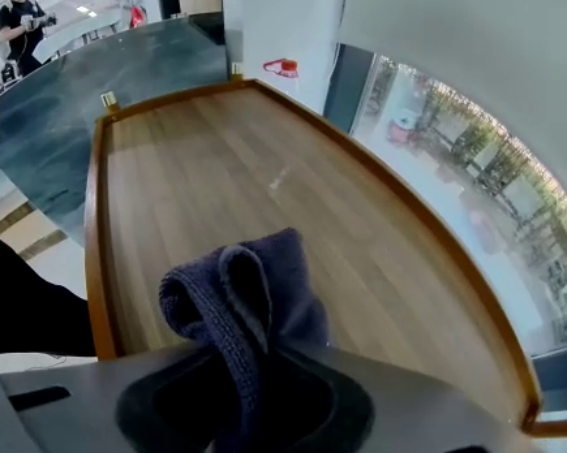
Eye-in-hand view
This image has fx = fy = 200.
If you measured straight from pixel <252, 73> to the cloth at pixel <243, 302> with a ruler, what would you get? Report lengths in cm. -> 45.5 centimeters
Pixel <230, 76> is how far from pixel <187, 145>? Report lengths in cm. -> 22.6 centimeters
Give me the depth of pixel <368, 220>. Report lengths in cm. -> 18.5 centimeters
